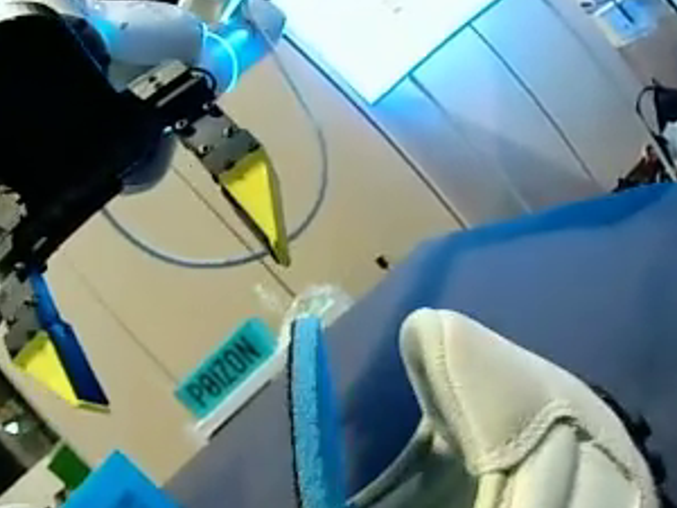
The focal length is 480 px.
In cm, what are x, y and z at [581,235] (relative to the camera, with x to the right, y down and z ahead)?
(22.9, -2.6, 41.4)

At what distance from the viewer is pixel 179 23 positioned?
345mm

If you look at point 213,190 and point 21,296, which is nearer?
point 21,296

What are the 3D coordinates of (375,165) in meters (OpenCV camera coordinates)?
(0.168, -0.405, 2.156)

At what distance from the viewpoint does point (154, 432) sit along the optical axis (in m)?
2.276

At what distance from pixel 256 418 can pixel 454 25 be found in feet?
5.286

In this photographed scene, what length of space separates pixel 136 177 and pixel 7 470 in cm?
626.4

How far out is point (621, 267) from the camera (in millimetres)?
308

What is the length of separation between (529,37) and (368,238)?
146.4 cm

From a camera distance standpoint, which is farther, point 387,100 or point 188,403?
point 387,100

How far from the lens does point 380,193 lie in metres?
2.155

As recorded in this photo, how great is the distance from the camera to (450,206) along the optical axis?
2.199 m

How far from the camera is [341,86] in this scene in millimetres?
2120

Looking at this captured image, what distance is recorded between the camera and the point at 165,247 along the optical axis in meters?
2.223

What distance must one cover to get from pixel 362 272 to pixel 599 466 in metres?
2.050

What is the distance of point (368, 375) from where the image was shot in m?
0.530

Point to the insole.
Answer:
(319, 416)

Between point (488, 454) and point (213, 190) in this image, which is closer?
point (488, 454)
